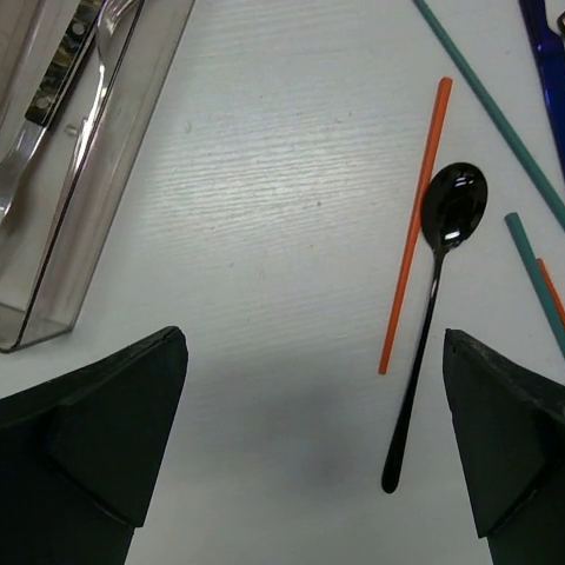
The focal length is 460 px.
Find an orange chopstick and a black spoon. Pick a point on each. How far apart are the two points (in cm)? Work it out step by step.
Orange chopstick: at (413, 228), depth: about 28.8 cm
Black spoon: at (424, 330), depth: about 29.2 cm
Gap in the image plane: about 6.4 cm
Depth gap = 29.2 - 28.8 = 0.4 cm
Total distance = sqrt(gap in the image plane^2 + depth gap^2) = sqrt(6.4^2 + 0.4^2) = 6.4 cm
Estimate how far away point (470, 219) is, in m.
0.275
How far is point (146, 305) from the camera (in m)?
0.276
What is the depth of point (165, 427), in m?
0.132
